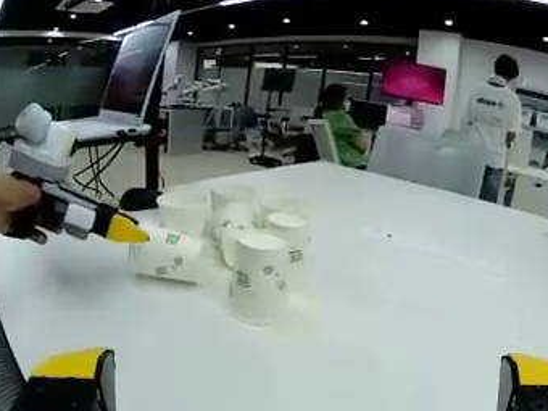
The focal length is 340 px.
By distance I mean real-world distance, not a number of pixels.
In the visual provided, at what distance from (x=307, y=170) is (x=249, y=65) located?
4320mm

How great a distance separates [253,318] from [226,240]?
0.432 ft

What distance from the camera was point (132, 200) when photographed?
64.3 centimetres

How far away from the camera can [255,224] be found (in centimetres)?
47.8

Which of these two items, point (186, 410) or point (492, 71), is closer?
point (186, 410)

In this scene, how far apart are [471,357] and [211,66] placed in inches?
215.81

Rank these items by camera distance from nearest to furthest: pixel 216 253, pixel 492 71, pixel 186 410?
1. pixel 186 410
2. pixel 216 253
3. pixel 492 71

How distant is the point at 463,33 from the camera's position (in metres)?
4.086

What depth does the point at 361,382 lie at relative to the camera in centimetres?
26.9

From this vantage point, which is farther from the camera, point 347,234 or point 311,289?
point 347,234

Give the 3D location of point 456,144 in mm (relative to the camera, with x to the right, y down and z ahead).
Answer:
(653, -218, 1079)

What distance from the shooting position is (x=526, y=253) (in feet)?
1.908

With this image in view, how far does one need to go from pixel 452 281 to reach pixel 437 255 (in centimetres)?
10.1

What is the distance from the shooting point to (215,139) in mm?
5062

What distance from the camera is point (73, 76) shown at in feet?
15.773

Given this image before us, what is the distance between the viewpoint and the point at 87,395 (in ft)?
0.236

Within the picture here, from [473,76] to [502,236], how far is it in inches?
184.86

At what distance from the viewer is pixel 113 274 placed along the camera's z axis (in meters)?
0.405

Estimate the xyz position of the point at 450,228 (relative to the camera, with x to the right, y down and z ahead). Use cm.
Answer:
(40.8, 5.5, 71.5)

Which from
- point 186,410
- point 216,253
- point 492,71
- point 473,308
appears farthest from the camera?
point 492,71

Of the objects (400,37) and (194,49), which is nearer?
(400,37)

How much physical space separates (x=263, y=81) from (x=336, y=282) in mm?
4490

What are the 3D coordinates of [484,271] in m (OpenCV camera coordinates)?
(0.357, 0.117, 0.495)
